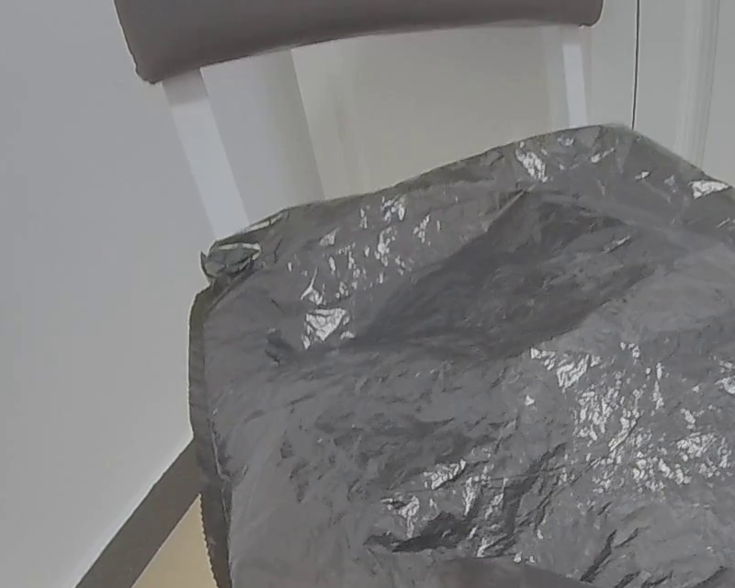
- distance from camera to pixel (x=51, y=283)? No need to be exact.
- The distance between the lens and pixel (x=51, y=283) is 53 cm.
- From where this photo was taken, how far away is pixel (x=126, y=510)? No need to be exact.
- Pixel (x=126, y=510) is at a depth of 63 cm.
- Out of pixel (x=683, y=65) and pixel (x=91, y=436), which is closer in?
- Checking pixel (x=683, y=65) against pixel (x=91, y=436), the one with less depth is pixel (x=683, y=65).
